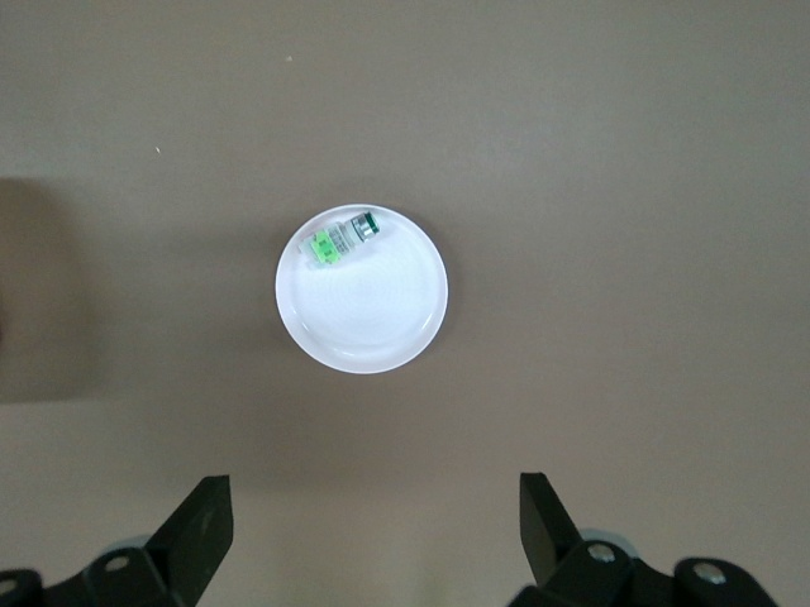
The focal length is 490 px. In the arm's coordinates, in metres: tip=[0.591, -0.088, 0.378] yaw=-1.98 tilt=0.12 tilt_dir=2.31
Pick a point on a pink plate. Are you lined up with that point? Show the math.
Pink plate: at (368, 318)
Spot straight below the gripper: (411, 282)
Gap right in the image ≈ -0.047 m
Gap up in the image ≈ -0.040 m
Image right, in the arm's axes = (cos(yaw), sin(yaw)) = (cos(-1.98), sin(-1.98)) = (-0.398, -0.917)
Image up, in the arm's axes = (-sin(yaw), cos(yaw)) = (0.917, -0.398)
Move = gap right × image right + gap up × image up = -0.047 × (-0.398, -0.917) + (-0.040) × (0.917, -0.398) = (-0.018, 0.059) m
New position = tip + move = (0.591, -0.088) + (-0.018, 0.059) = (0.573, -0.029) m
Distance to move = √((-0.018)² + 0.059²) = 0.062 m
Lined up (within 0.02 m)? 0.062 ≥ 0.02, so no
